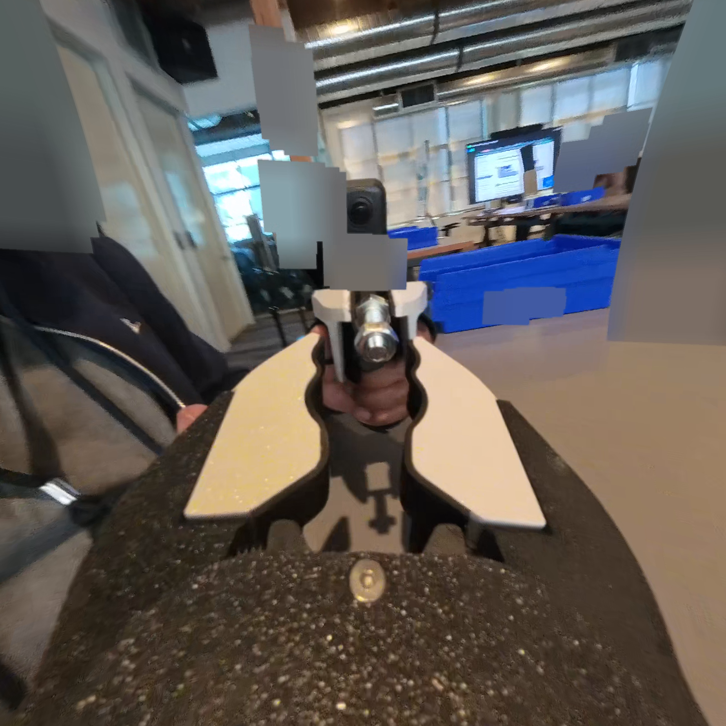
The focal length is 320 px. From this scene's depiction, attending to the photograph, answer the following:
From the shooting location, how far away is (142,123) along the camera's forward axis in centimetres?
263.8

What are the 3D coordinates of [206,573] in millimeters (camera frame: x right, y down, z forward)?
(-25, 33, 51)

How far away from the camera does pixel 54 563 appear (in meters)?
0.166

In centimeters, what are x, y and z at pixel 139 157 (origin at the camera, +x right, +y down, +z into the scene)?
(-180.9, -166.4, 255.2)

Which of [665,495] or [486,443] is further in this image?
[665,495]

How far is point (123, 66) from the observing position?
2524 millimetres

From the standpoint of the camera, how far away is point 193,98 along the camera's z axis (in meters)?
3.554

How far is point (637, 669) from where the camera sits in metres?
0.045

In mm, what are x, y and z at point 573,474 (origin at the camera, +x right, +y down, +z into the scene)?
(48, 26, 73)

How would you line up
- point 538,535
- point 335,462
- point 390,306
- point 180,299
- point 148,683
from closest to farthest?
point 148,683 → point 538,535 → point 390,306 → point 335,462 → point 180,299

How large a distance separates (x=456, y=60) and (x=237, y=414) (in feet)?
19.569

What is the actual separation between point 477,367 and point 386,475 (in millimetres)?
212

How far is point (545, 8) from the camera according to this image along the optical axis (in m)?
3.579

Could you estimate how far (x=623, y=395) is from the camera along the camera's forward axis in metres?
0.303

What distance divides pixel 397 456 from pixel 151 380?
21.4 centimetres

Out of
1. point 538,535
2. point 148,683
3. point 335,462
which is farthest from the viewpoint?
point 335,462

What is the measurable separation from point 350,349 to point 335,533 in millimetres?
132

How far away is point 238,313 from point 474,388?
4.349 metres

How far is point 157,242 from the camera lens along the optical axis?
2692 millimetres

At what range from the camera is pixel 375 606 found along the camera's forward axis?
0.048 meters

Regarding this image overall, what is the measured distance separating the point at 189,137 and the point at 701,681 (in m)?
4.771

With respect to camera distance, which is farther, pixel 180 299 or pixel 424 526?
pixel 180 299

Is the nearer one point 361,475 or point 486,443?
point 486,443
